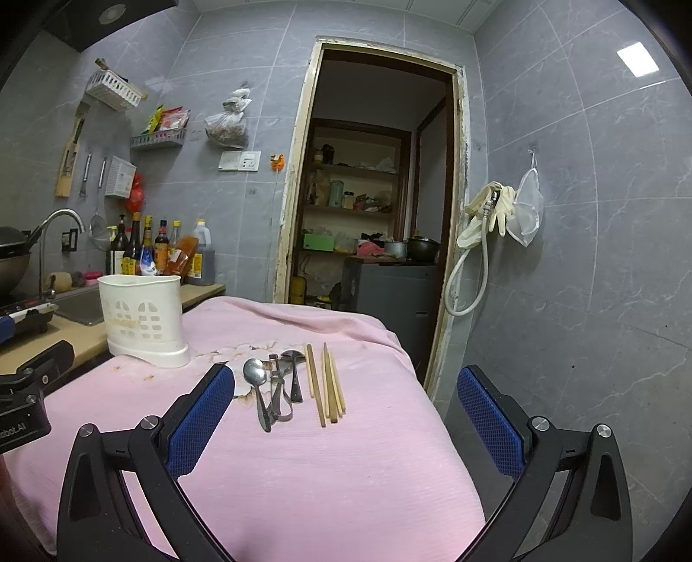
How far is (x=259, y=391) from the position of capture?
0.32 meters

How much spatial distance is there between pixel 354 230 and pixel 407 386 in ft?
6.79

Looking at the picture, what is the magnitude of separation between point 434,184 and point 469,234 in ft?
2.98

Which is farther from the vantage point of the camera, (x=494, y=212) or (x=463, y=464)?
(x=494, y=212)

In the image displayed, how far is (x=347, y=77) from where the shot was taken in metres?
1.51

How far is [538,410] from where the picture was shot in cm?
57.6

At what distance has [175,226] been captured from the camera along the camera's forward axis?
904 millimetres

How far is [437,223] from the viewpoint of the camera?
1.61 metres

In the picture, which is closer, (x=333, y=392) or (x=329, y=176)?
(x=333, y=392)

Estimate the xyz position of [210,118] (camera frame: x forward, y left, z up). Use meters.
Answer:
(0.795, 0.525, 0.673)

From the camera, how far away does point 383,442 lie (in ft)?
0.79

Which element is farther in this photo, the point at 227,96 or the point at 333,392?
the point at 227,96

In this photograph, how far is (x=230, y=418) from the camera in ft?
0.81

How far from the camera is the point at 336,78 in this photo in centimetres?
153.0

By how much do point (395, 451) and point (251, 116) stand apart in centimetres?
118.9

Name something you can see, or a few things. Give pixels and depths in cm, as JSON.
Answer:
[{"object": "white caddy", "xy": [141, 314], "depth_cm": 30.0}, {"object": "pink cloth", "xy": [329, 467], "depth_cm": 20.0}]

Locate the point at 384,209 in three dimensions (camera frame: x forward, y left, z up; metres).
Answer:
(2.282, -0.367, 0.701)

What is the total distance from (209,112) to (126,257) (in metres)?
0.70
